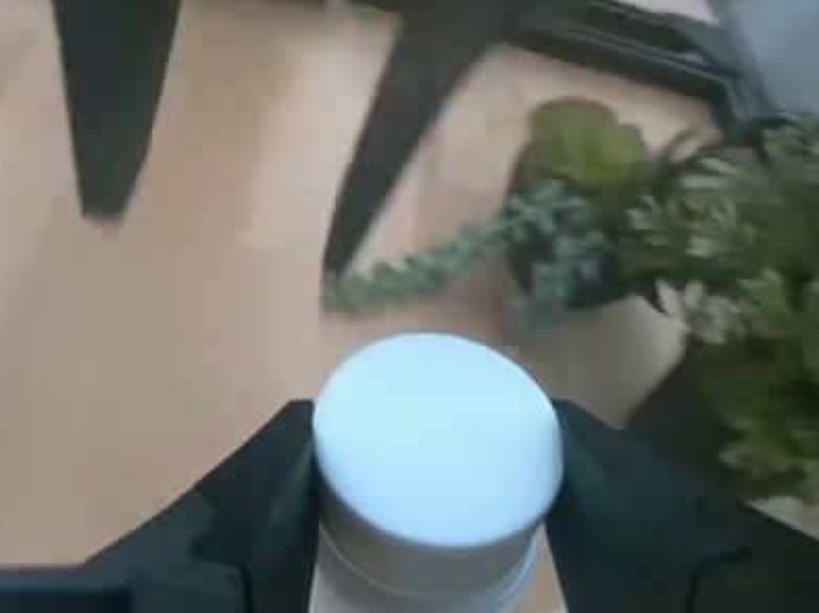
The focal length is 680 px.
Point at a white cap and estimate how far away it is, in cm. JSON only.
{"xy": [438, 428], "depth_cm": 9.9}
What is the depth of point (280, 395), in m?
0.309
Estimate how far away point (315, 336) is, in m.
0.330
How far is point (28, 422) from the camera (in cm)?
27.5
